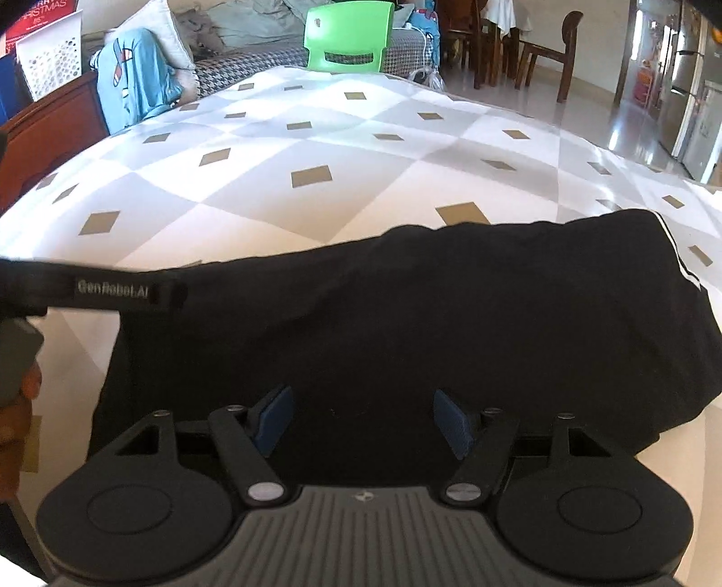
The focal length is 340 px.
[request] How long would a straight line from point (x=261, y=520) to point (x=478, y=117) be? Give it in inches. A rough figure will do.
[reply] Straight line: 29 inches.
[request] What distance separates the blue patterned garment near (x=135, y=76) from the camera? Give it in inches. A rough figure will do.
[reply] It's 19 inches away.
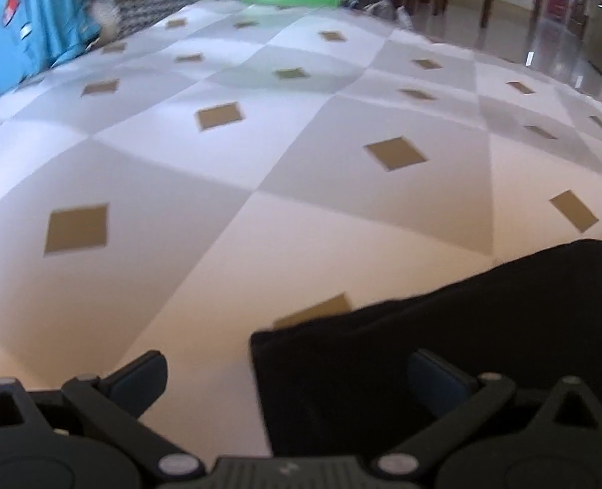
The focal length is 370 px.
[request] How long would a straight line from the garment near (x=503, y=323) to point (x=125, y=283) be? Give it in inches. A rough figure will do.
[reply] Straight line: 8 inches.
[request] What distance separates point (x=32, y=375) from the camera? Give it in inches. A rough figure will do.
[reply] It's 6 inches away.
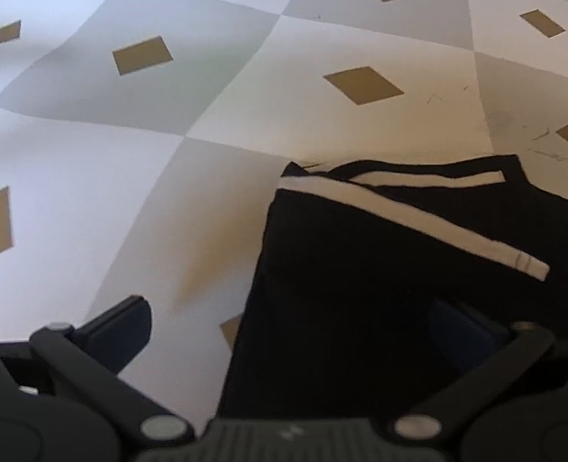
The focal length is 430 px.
[request] How long would a straight line from point (x=427, y=201) to point (x=189, y=264) be? Give it in inches. A rough figure will do.
[reply] Straight line: 4 inches.
[request] What distance separates the table near (x=165, y=44) from the camera? Give it in inches. A rough figure will do.
[reply] It's 12 inches away.
